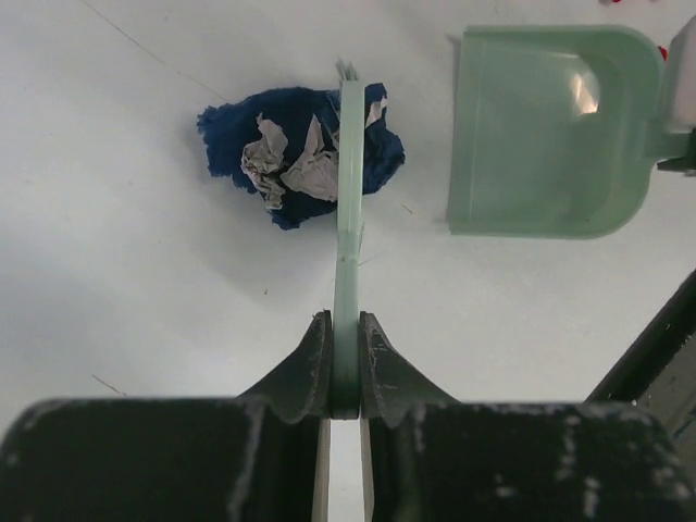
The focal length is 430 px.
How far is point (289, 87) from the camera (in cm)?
28.1
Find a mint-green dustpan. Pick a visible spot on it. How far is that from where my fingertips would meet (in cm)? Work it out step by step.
Where the fingertips would meet: at (346, 315), depth ≈ 14.9 cm
Mint-green dustpan: at (561, 140), depth ≈ 32.7 cm
Ahead = object depth − fingertip depth = 32.7 − 14.9 = 17.8 cm
Right of the fingertips ≈ 16.4 cm
Down from the fingertips ≈ -11.3 cm
Straight-line distance = √(ahead² + right² + down²) = √(17.8² + 16.4² + (-11.3)²) = 26.7 cm
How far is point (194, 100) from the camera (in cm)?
27.1
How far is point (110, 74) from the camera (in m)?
0.259
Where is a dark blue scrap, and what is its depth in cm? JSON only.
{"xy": [228, 127], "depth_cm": 27.4}
